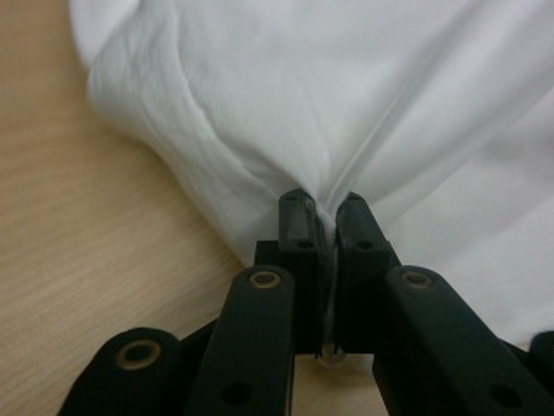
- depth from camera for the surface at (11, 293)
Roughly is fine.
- 14cm
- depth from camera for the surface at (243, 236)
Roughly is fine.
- 14cm
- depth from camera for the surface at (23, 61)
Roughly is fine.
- 20cm
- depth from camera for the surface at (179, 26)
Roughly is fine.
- 16cm
